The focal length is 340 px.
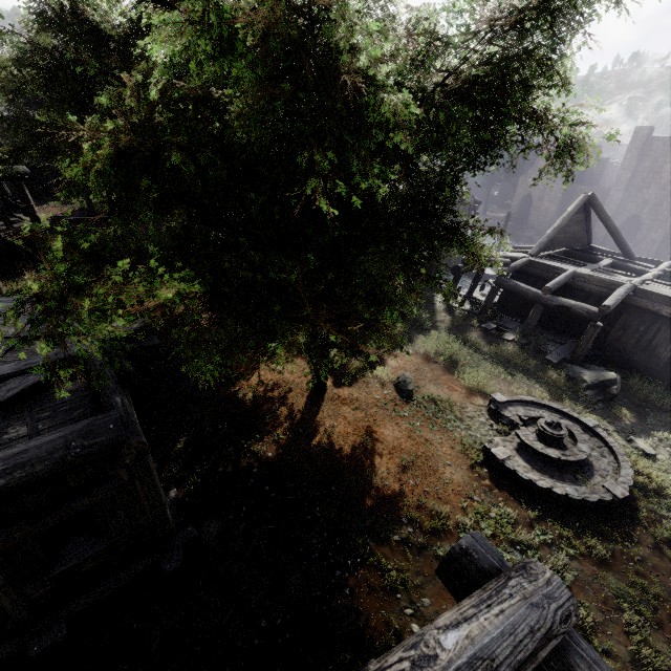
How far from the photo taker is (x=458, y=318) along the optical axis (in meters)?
17.4

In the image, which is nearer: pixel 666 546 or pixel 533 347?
pixel 666 546

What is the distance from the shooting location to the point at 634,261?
1898 cm

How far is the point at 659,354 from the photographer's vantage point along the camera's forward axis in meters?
14.0

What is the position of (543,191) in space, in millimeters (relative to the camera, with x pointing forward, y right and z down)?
(42562, 26402, -18289)

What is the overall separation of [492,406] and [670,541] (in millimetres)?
5025

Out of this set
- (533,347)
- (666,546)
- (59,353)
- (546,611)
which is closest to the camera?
(546,611)

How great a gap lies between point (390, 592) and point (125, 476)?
5.32 meters

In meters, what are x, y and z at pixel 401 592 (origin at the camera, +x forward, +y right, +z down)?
(6.53, 1.27, 5.01)

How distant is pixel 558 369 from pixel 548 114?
12.1 metres

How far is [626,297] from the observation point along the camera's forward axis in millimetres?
14438

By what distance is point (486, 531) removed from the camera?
7754 millimetres

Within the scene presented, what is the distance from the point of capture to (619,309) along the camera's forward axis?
1470 cm

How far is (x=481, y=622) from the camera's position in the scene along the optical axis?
5.75 feet

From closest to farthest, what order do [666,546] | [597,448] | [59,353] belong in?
[59,353] → [666,546] → [597,448]

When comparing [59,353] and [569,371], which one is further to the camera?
[569,371]

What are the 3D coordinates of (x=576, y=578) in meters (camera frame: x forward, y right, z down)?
(7.11, 5.10, 5.15)

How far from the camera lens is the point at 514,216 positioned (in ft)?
151

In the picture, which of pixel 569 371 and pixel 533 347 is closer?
pixel 569 371

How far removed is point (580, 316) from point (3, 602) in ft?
59.5

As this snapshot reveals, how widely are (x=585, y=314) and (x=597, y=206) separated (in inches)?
351

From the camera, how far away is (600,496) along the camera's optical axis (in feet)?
27.4

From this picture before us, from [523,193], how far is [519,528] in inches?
1898
